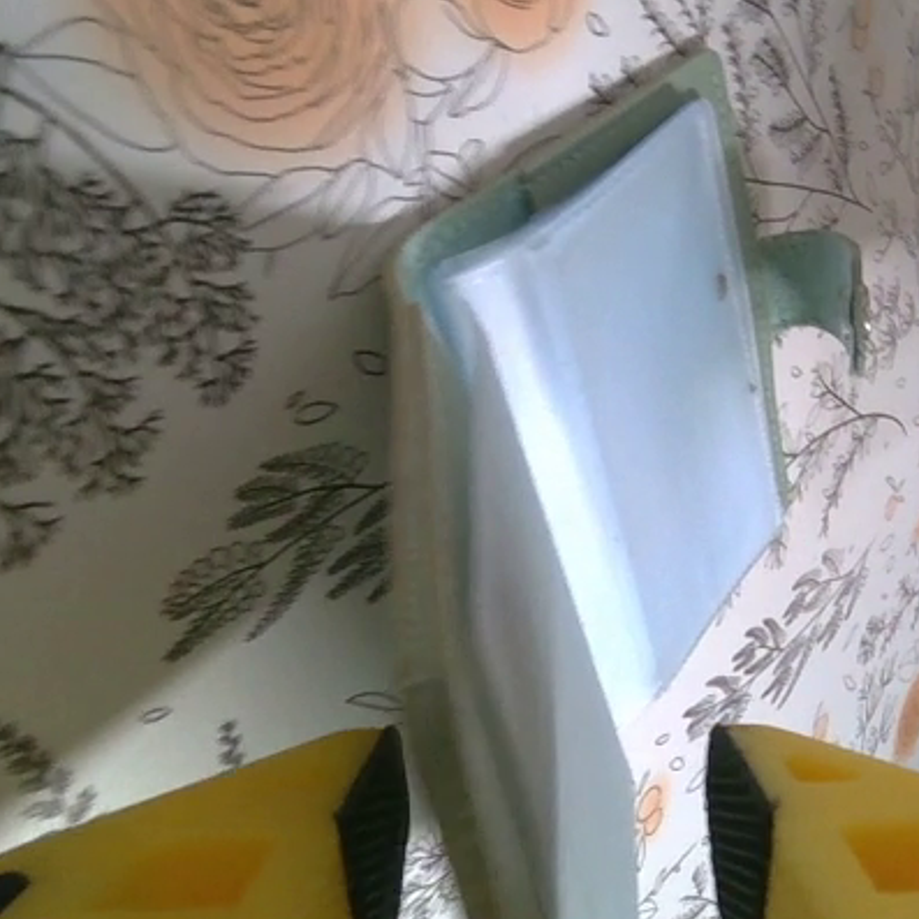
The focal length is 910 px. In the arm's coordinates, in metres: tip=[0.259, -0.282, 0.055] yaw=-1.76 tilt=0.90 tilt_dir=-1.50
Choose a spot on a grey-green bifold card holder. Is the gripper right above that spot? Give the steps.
Grey-green bifold card holder: at (591, 309)
Going straight down, the gripper lands at: (316, 652)
Error right in the picture: about 0.049 m
Error up in the picture: about 0.041 m
Picture right, in the arm's axes = (cos(yaw), sin(yaw)) = (cos(-1.76), sin(-1.76)) = (-0.188, -0.982)
Picture up, in the arm's axes = (-sin(yaw), cos(yaw)) = (0.982, -0.188)
Move = error right * picture right + error up * picture up = 0.049 * (-0.188, -0.982) + 0.041 * (0.982, -0.188) = (0.031, -0.056) m
Target = tip + move = (0.259, -0.282) + (0.031, -0.056) = (0.290, -0.338) m
Distance to move = sqrt(0.031^2 + (-0.056)^2) = 0.064 m
Lined up (within 0.02 m)? 0.064 >= 0.02, so no
